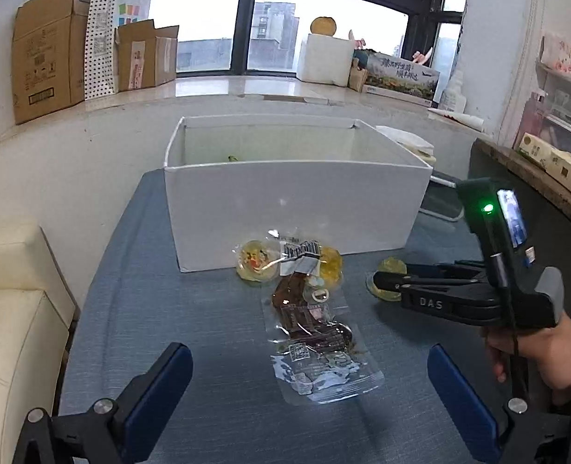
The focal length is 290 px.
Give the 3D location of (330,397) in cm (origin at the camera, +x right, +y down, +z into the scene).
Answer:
(3.3, 12.7, 19.2)

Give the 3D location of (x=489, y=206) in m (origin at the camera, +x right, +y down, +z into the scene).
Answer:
(0.134, -0.020, 0.154)

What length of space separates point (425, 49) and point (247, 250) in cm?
122.2

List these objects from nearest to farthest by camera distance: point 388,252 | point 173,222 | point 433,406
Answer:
point 433,406 < point 173,222 < point 388,252

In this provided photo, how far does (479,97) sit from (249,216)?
0.893 meters

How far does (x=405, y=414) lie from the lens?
17.8 cm

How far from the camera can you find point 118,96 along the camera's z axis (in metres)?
0.596

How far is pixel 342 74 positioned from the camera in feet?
2.843

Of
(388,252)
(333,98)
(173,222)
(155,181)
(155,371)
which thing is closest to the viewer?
(155,371)

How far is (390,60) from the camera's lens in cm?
78.8

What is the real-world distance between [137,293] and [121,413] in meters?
0.227

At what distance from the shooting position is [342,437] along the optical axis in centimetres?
16.5

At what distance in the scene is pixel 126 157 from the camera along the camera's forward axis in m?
0.546

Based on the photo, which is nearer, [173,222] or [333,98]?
[173,222]

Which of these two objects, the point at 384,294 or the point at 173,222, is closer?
the point at 173,222

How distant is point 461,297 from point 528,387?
114mm

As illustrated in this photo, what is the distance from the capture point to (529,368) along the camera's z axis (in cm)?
14.9

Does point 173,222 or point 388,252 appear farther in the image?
point 388,252

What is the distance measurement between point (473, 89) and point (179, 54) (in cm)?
106.1

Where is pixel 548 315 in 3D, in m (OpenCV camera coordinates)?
(0.166, 0.048, 0.118)

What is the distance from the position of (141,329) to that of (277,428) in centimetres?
15.0

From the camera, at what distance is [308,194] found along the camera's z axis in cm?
27.4

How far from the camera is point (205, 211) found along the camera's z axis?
0.258 meters
